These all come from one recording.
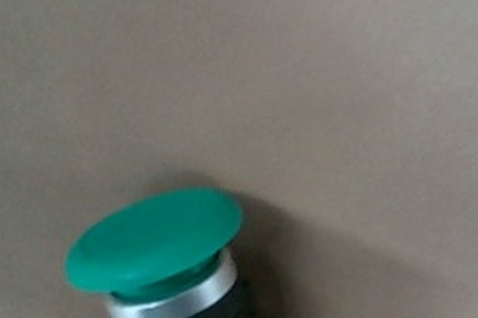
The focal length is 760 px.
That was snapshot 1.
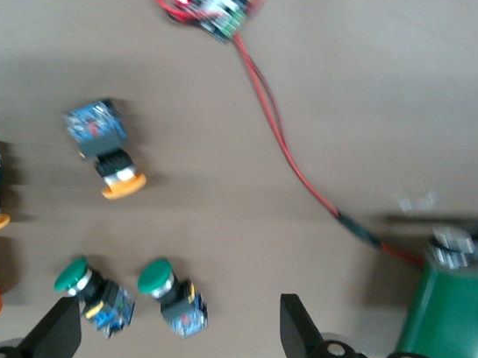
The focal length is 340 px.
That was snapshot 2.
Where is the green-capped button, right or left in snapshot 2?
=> left
